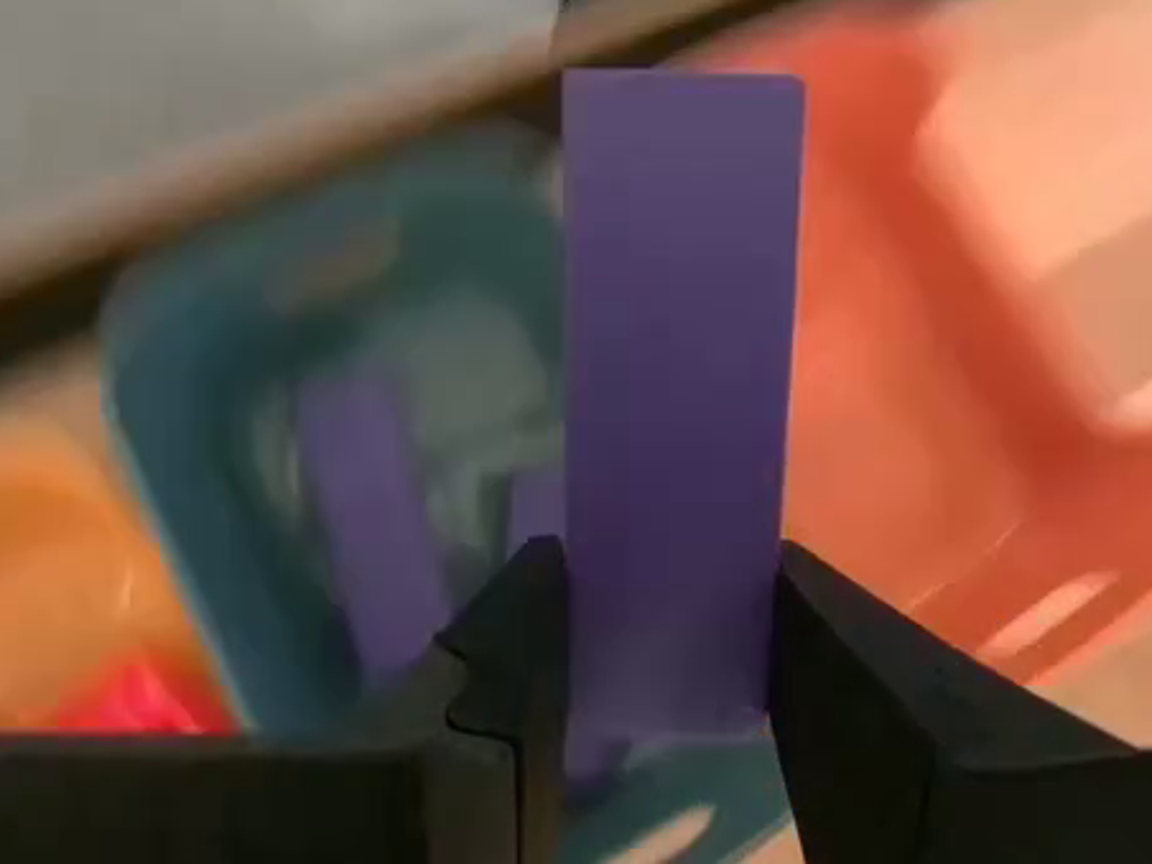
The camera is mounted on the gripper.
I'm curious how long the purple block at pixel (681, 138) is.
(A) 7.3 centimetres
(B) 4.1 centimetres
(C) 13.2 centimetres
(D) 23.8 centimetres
A
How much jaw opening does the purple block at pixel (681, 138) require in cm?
2.4 centimetres
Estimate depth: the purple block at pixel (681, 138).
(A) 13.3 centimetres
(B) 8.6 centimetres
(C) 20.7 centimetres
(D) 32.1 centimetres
B
